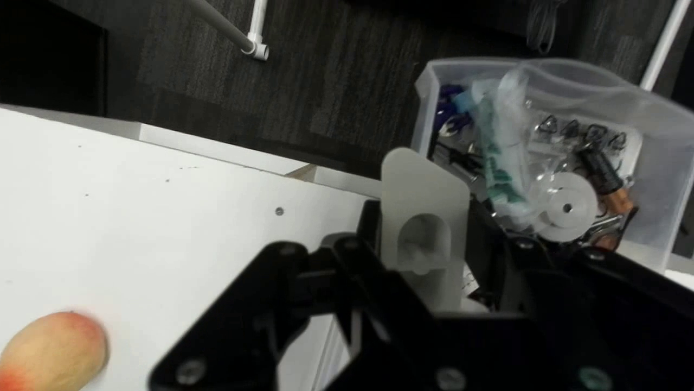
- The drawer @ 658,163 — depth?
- 9.5in.
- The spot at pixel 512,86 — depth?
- 8.4in.
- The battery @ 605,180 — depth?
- 9.6in.
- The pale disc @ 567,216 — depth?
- 9.6in.
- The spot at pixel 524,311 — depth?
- 4.0in.
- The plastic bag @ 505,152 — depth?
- 8.4in.
